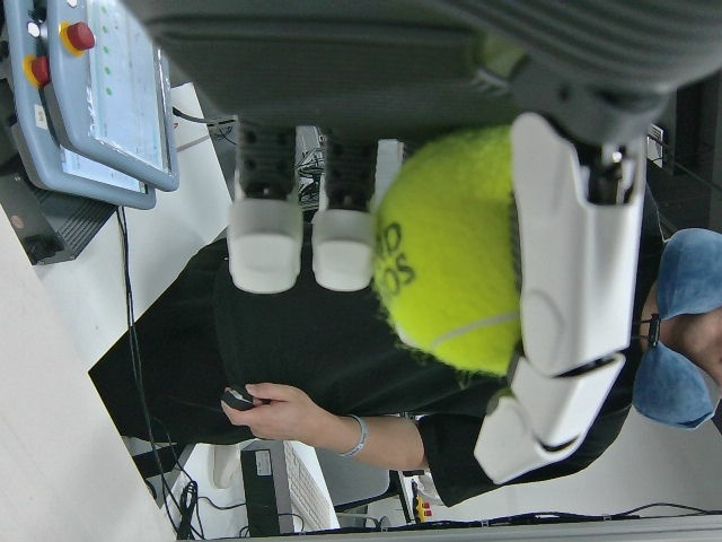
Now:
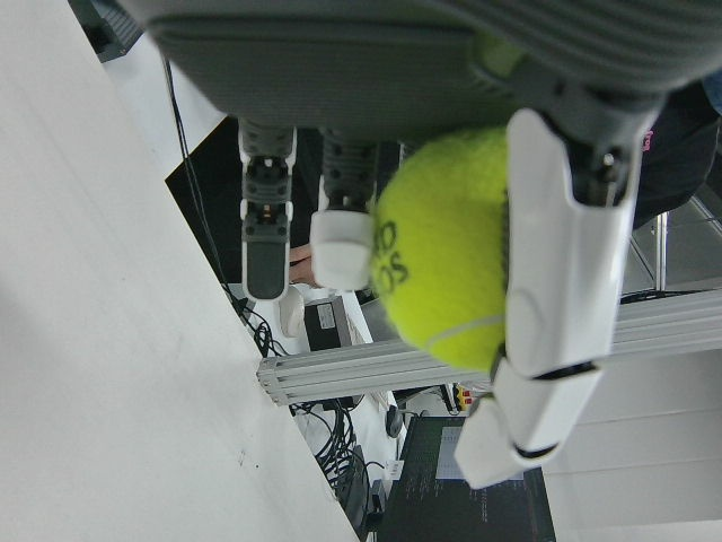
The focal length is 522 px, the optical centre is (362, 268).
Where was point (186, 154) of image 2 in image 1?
[132, 321]
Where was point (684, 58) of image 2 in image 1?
on the gripper
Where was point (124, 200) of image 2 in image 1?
[45, 415]
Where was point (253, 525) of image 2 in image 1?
out of view
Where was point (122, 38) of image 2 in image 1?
[74, 245]
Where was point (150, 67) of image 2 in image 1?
[106, 246]
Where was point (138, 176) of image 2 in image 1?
[64, 387]
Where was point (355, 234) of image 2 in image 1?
moved
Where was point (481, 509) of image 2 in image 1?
out of view
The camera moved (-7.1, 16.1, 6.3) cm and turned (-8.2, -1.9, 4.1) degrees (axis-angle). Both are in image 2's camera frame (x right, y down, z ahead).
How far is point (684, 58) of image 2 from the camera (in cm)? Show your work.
In image 1: it moves with the camera, so can't triangulate
Estimated depth ≈ 5.9 cm
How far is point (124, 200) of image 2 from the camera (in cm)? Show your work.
In image 1: (45, 415)
Lens distortion: small
Without the rotation = (45, 415) rotated by (8.2, 1.9, -4.1) degrees = (86, 355)
Parallax in y = 355 − 200 = 155 px
Pixels from centre = 355 − 268 = 87 px
Depth = (focal length × move down − pixels from centre × move ahead) ÷ parallax = (522 × 16.1 − 87 × 6.3) ÷ 155 = (8404.2 − 548.1) ÷ 155 = 7856.1 ÷ 155 = 50.7 cm
